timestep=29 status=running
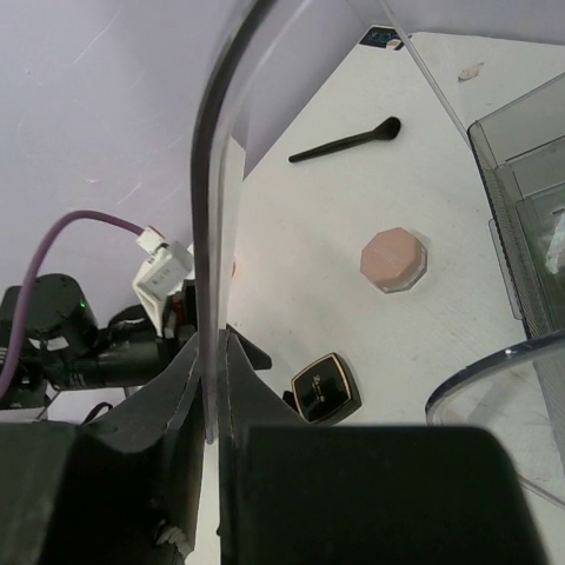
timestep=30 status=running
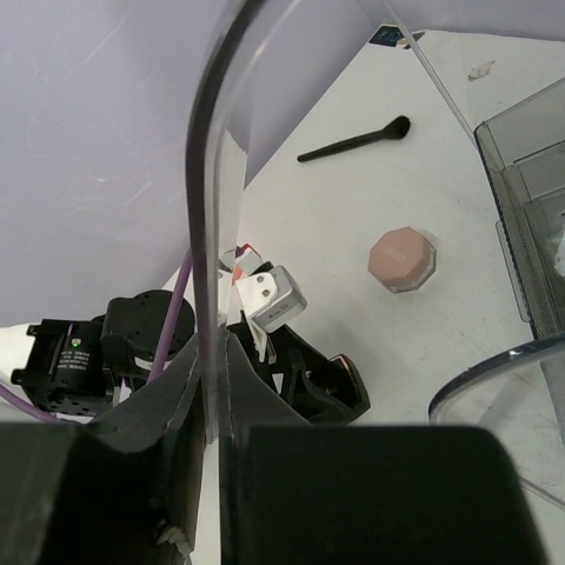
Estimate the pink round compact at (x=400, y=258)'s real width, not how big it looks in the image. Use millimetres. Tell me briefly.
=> Somewhere near 65 mm.
